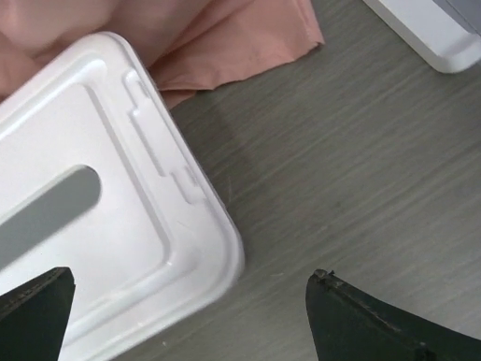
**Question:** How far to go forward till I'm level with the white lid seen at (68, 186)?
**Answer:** It's 0.123 m.

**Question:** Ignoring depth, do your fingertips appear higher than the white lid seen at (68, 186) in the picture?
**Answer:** No.

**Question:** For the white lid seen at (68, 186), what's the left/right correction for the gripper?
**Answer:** Estimate: 0.084 m left.

